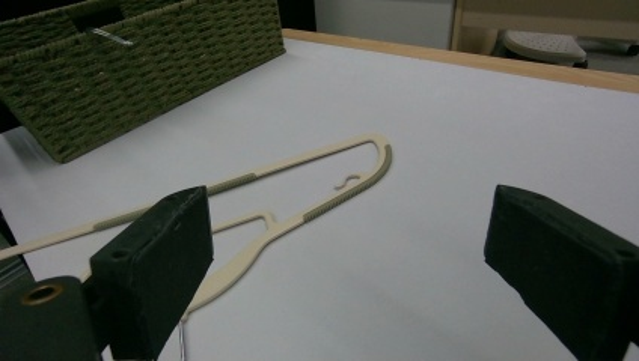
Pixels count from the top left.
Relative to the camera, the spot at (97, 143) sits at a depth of 0.392m.
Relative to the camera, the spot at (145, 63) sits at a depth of 0.404m.
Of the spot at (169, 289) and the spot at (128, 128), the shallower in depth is the spot at (169, 289).
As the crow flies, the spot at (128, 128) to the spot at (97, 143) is 0.040m.
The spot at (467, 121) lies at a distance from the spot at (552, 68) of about 0.201m.
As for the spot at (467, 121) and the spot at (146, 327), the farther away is the spot at (467, 121).
